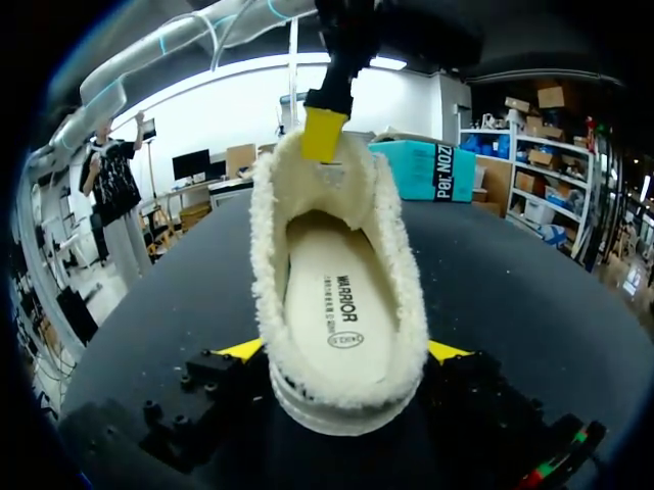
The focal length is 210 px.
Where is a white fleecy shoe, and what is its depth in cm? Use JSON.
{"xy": [341, 316], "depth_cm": 11.1}
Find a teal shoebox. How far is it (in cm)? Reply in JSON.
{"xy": [434, 170], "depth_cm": 45.1}
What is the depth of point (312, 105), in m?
0.092
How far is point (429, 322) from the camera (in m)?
0.138
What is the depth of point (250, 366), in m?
0.076
